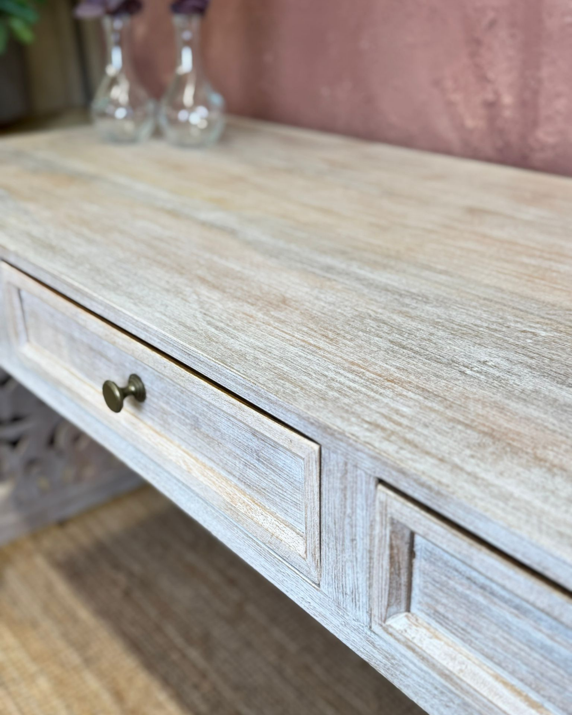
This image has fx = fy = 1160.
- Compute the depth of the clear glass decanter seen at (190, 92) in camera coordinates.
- It's roughly 130 centimeters from the lens.
